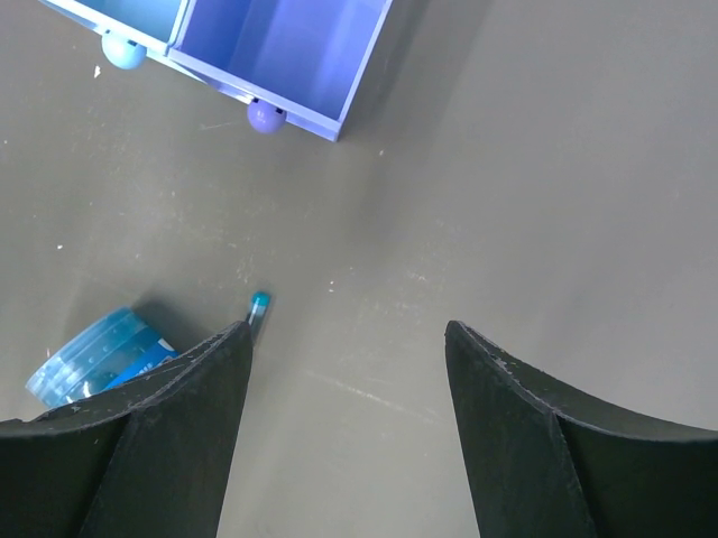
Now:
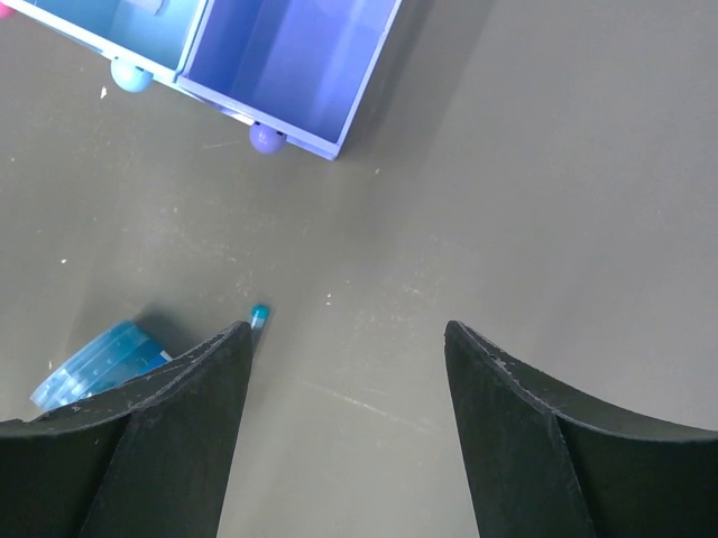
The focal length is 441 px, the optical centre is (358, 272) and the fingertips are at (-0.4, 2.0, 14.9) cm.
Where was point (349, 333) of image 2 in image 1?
[353, 321]
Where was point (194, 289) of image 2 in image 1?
[193, 276]
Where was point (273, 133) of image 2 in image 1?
[272, 112]
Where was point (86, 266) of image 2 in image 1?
[82, 252]
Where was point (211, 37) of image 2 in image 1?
[206, 9]
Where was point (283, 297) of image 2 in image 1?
[284, 284]
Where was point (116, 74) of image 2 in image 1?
[107, 50]
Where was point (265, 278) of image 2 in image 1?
[266, 264]
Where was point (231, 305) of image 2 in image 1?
[231, 293]
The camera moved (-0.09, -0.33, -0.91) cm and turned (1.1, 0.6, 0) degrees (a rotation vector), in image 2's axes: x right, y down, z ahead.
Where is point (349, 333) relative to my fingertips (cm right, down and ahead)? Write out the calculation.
In image 1: (353, 321)
Lens distortion: small
With the camera's turn undone = (353, 321) rotated by (-1.1, -0.6, 0) degrees = (348, 330)
Parallax in y = 330 − 333 = -3 px, too small to triangulate
Estimated depth ≈ 28.9 cm
Right of the camera = (x − centre x) × depth ÷ focal length = (349 − 358) × 28.9 ÷ 441 = -0.6 cm
Down from the camera = (y − centre y) × depth ÷ focal length = (333 − 272) × 28.9 ÷ 441 = 4.0 cm
Offset = (right, down, depth) − fingertips = (-0.6, 4.0, 28.9) − (-0.4, 2.0, 14.9) = (-0.2, 2.0, 14.0) cm
Between the fingers? no
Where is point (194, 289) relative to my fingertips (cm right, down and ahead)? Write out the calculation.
In image 1: (193, 276)
Lens distortion: small
With the camera's turn undone = (193, 276) rotated by (-1.1, -0.6, 0) degrees = (188, 285)
Parallax in x = 188 − 194 = -6 px, too small to triangulate
Estimated depth ≈ 28.2 cm
Right of the camera = (x − centre x) × depth ÷ focal length = (194 − 358) × 28.2 ÷ 441 = -10.5 cm
Down from the camera = (y − centre y) × depth ÷ focal length = (289 − 272) × 28.2 ÷ 441 = 1.1 cm
Offset = (right, down, depth) − fingertips = (-10.5, 1.1, 28.2) − (-0.4, 2.0, 14.9) = (-10.1, -0.9, 13.3) cm
Between the fingers? no
